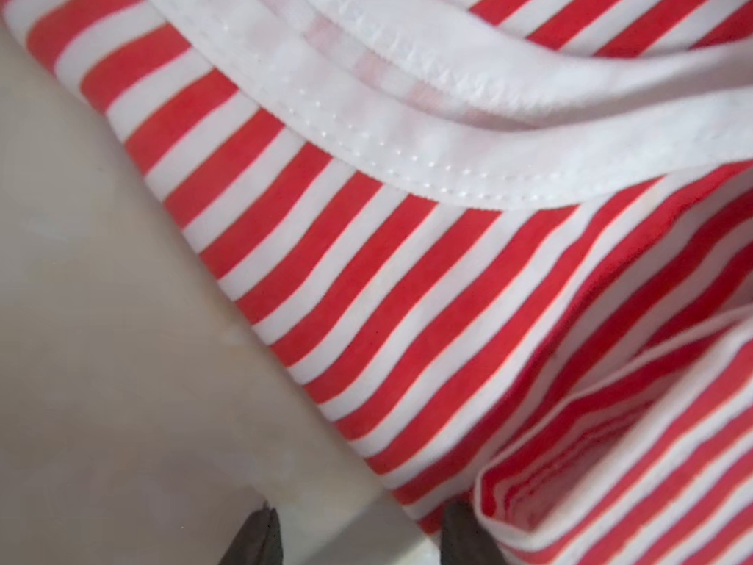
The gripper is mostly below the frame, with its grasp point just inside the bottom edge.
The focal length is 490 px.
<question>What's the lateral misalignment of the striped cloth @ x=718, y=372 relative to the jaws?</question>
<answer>right by 59 mm</answer>
